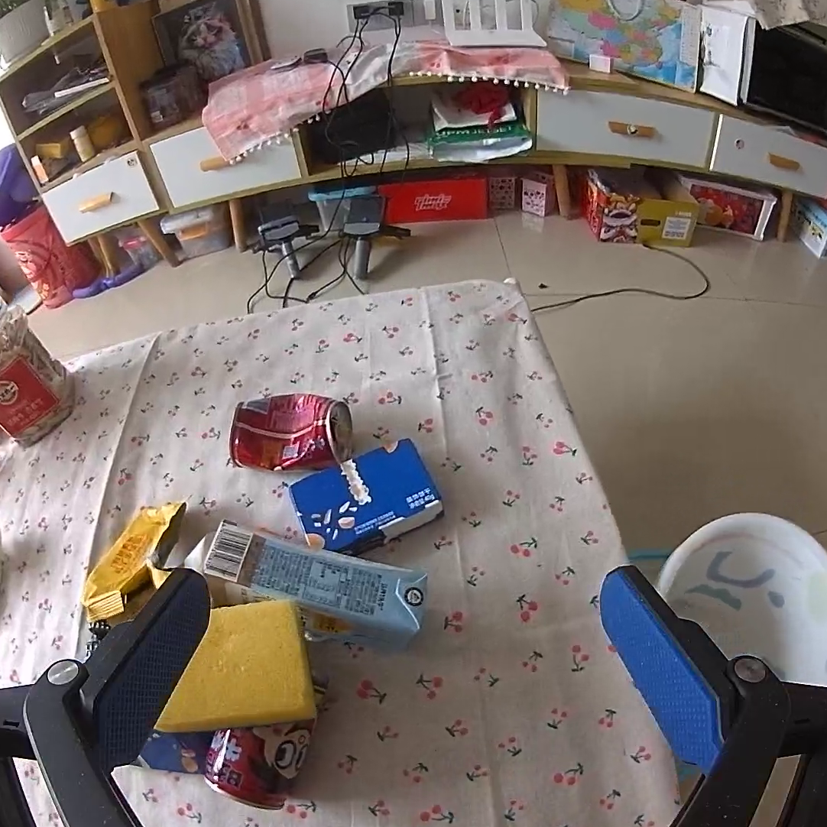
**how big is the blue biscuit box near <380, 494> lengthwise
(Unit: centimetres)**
That's around 9.1 centimetres.

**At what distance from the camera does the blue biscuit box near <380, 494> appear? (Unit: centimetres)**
Estimated at 30.5 centimetres.

